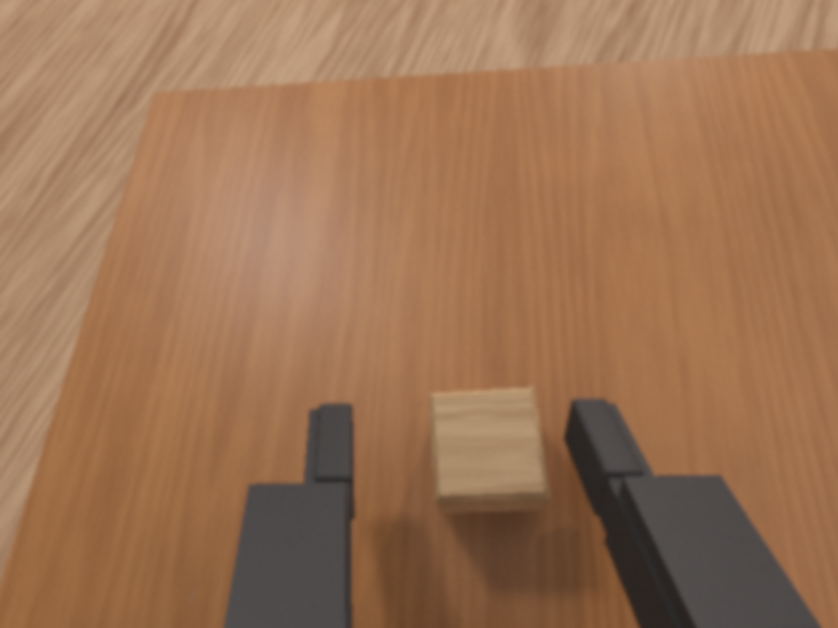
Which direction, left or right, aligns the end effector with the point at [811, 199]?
right
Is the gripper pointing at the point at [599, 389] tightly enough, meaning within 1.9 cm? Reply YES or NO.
NO
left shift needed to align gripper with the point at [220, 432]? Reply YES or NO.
YES
